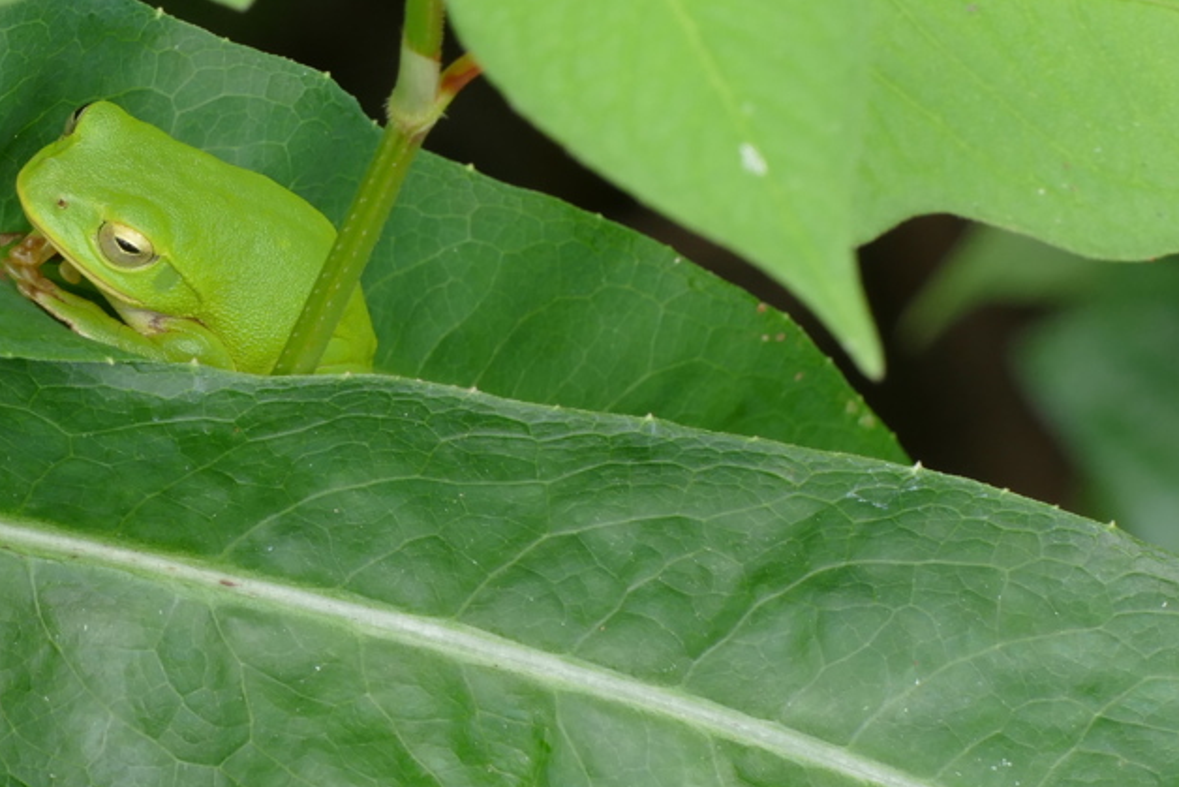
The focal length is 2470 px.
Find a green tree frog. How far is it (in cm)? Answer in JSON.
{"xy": [173, 248], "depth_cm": 25.2}
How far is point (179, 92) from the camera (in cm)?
19.6
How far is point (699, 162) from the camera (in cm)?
13.1
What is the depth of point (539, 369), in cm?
20.6
